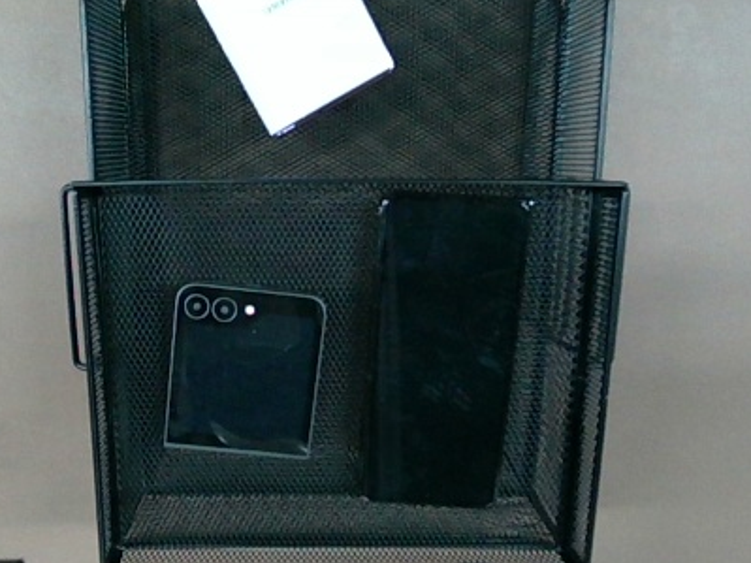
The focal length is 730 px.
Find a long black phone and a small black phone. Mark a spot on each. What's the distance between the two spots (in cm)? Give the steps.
Long black phone: at (448, 349), depth ≈ 35.2 cm
Small black phone: at (245, 368), depth ≈ 35.6 cm
Difference across the image ≈ 9.9 cm
Depth difference = 35.6 - 35.2 = 0.4 cm
Total distance = sqrt(difference across the image^2 + depth difference^2) = sqrt(9.9^2 + 0.4^2) = 9.9 cm
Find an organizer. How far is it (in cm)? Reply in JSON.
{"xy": [591, 241], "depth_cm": 35.0}
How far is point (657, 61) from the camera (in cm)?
45.3
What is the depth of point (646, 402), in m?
0.500
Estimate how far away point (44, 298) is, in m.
0.489
